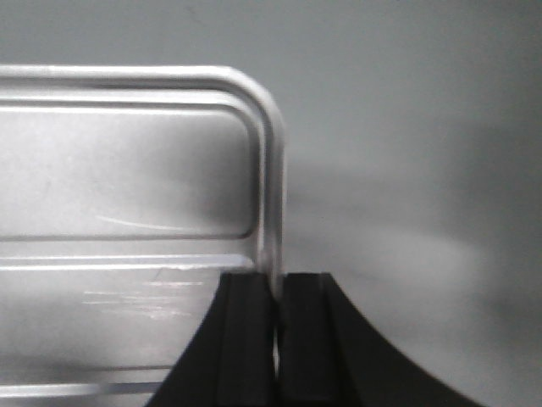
Query: Quick one: depth of the spot at (444, 390)? Reply in plain English.
Result: 0.066 metres or so.
Query: Say which is nearer to the lens: the spot at (283, 340) or the spot at (82, 176). Reply in plain English.
Result: The closer one is the spot at (283, 340).
Query: 0.2 metres: is the spot at (79, 388) farther than that from the camera? Write 1 for yes and 0 for no.
Result: 0
Query: Is the spot at (268, 125) nearer than 0.3 metres to the camera or not? Write 1 for yes and 0 for no.
Result: 1
Query: From the camera, how far is the spot at (64, 364)? Reply in plain English.
Result: Looks like 0.136 metres.
Query: What distance is the spot at (124, 288) from the camera at? Reply in plain English.
Result: The camera is 0.133 metres from the spot at (124, 288).
